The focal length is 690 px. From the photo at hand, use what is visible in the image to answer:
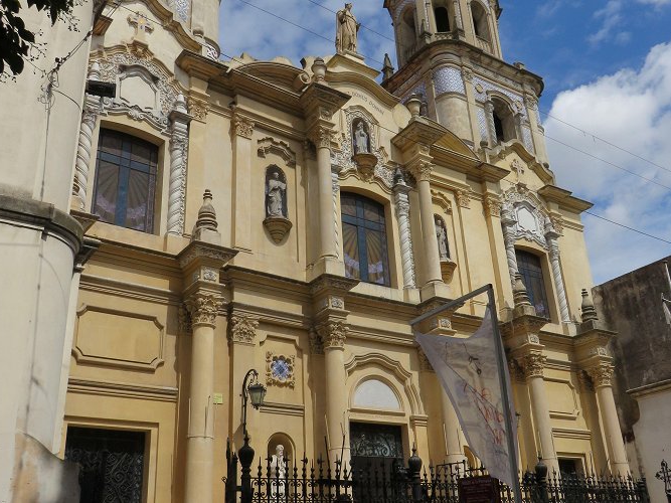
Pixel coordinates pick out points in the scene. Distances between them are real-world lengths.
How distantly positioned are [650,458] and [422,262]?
7.03m

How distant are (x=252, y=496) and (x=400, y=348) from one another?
8641 mm

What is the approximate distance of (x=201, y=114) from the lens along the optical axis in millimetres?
16027

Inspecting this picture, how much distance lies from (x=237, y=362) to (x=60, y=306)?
7199 mm

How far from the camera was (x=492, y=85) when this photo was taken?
26166mm

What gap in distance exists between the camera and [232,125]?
16.6 m

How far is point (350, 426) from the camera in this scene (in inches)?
609

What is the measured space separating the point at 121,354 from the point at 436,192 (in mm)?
10582

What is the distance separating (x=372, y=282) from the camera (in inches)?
695

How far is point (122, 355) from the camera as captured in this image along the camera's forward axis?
42.5ft

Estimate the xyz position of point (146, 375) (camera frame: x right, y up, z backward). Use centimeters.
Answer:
(-359, -236, -1311)

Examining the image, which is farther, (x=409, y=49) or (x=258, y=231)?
(x=409, y=49)

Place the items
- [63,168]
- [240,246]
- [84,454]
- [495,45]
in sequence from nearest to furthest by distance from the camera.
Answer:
[63,168], [84,454], [240,246], [495,45]

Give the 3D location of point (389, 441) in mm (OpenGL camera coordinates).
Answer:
(1263, -4407, -16011)

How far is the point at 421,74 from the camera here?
86.0ft

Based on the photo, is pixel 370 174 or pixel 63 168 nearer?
pixel 63 168

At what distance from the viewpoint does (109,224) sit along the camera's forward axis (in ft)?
45.6

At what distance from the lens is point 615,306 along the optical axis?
23.0m

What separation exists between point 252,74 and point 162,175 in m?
3.83

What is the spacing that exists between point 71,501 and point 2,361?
1.42m

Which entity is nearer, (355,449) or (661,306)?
(355,449)

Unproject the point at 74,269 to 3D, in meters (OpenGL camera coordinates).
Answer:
(-3.01, -0.20, -7.97)

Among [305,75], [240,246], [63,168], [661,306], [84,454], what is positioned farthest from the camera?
[661,306]
